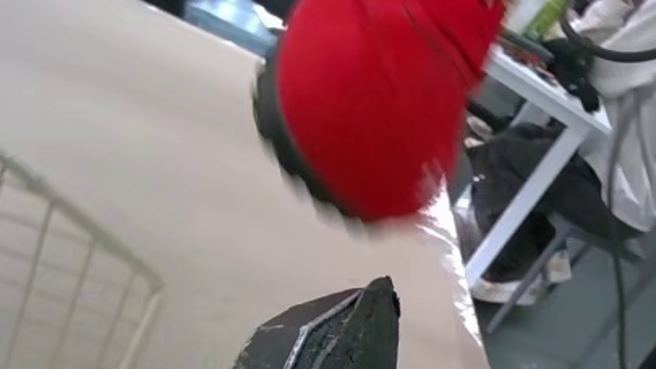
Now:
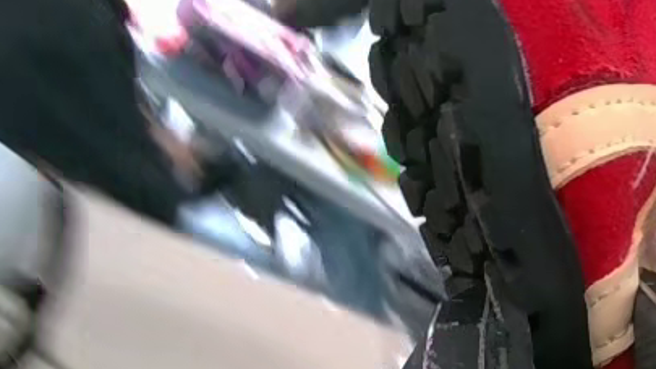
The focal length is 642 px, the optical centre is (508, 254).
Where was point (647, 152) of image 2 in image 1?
moved
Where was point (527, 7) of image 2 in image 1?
moved
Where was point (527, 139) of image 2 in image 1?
moved
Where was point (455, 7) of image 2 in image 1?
moved
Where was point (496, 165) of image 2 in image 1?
moved
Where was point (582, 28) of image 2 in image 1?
moved
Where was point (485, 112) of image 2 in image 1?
moved
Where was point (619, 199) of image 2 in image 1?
moved
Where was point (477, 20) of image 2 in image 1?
moved
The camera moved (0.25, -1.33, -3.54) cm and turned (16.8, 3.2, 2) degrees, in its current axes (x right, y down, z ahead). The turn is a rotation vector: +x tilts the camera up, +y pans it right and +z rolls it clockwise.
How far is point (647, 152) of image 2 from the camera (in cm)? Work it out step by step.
Match in image 1: it moved, so can't triangulate
Depth by eye ≈ 9.4 cm
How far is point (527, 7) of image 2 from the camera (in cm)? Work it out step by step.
Match in image 1: it moved, so can't triangulate
Depth by eye ≈ 9.4 cm
